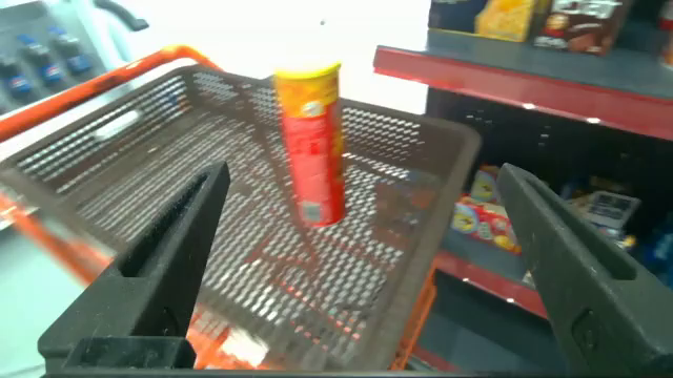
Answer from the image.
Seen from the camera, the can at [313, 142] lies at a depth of 37.5 centimeters.
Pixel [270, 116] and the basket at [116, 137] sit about 25.0 centimeters from each other.
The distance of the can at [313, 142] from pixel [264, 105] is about 26.7 centimeters.
